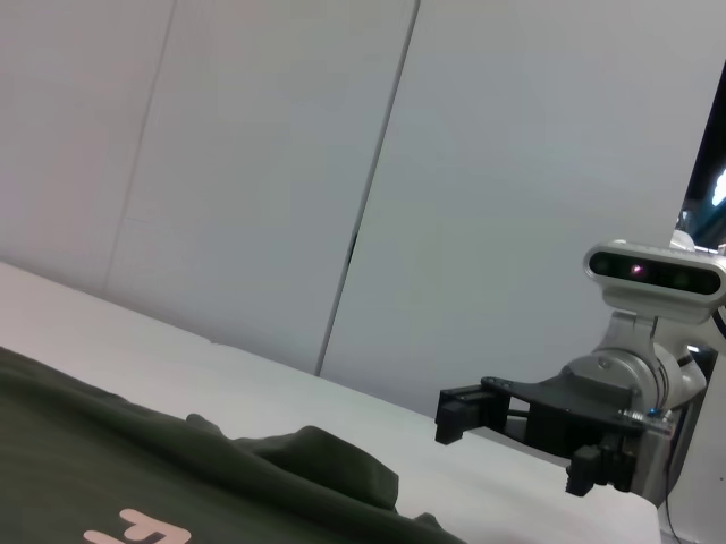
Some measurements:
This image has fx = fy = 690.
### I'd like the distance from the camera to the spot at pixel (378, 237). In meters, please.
0.872 meters

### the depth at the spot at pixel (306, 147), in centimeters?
90.9 centimeters

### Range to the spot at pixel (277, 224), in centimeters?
91.9 centimeters

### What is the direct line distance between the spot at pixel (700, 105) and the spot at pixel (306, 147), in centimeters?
46.4 centimeters

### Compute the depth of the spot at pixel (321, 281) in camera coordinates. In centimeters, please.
89.6 centimeters

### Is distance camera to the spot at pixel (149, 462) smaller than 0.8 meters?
yes

